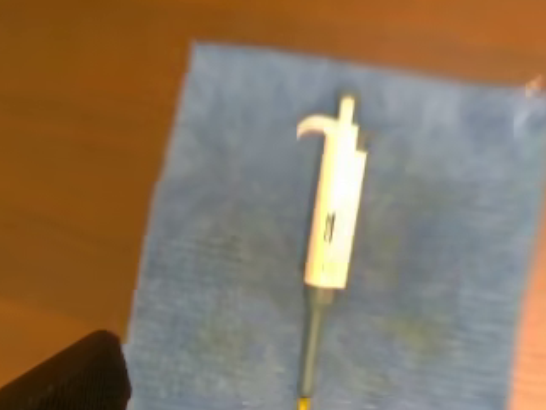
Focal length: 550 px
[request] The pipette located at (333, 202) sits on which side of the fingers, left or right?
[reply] left
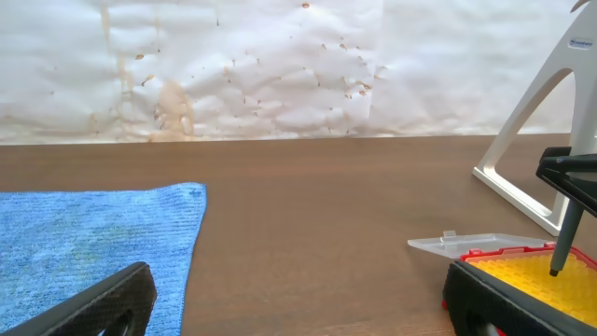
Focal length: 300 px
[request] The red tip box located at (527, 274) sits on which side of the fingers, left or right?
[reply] right
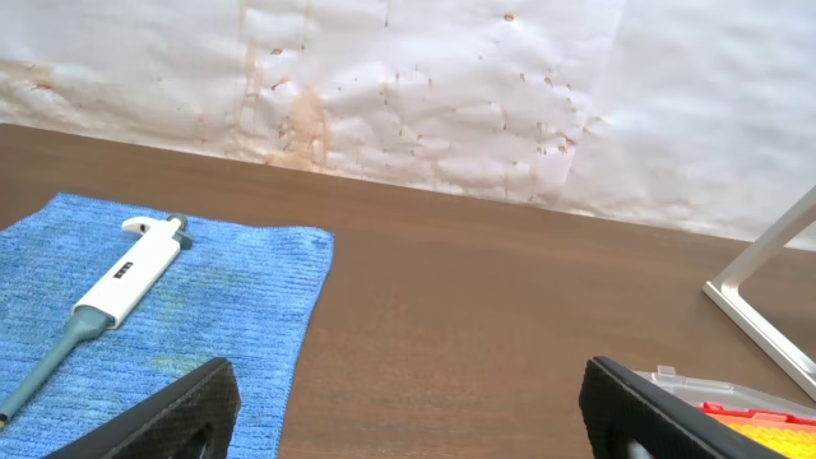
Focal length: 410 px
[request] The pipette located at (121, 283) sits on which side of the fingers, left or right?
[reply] left
